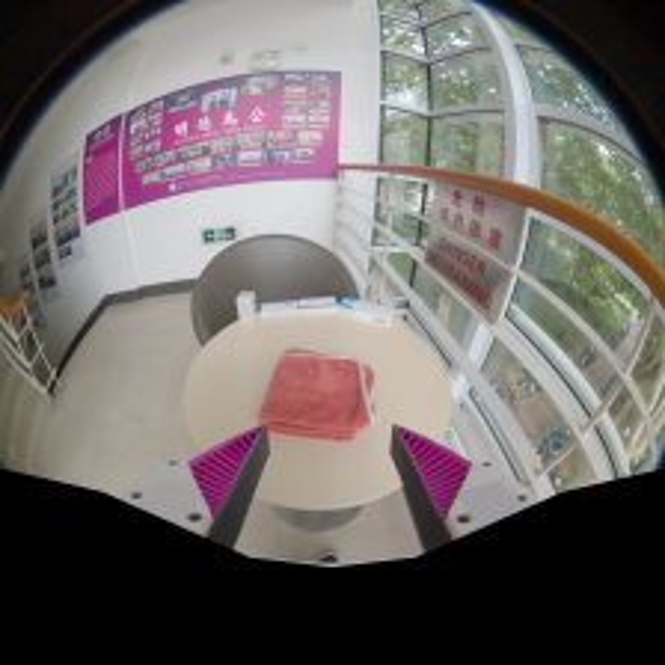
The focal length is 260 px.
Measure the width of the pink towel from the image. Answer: 19.0 cm
